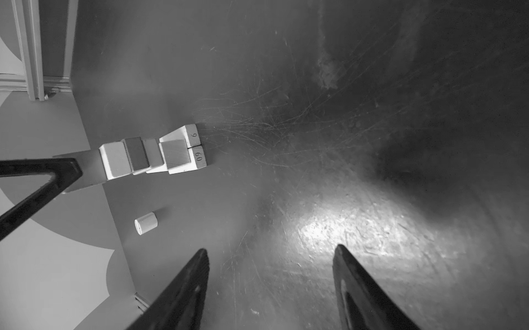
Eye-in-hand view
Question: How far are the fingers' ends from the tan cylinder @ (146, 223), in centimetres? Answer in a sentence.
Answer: The tan cylinder @ (146, 223) lies roughly 35.7 cm from the fingertips.

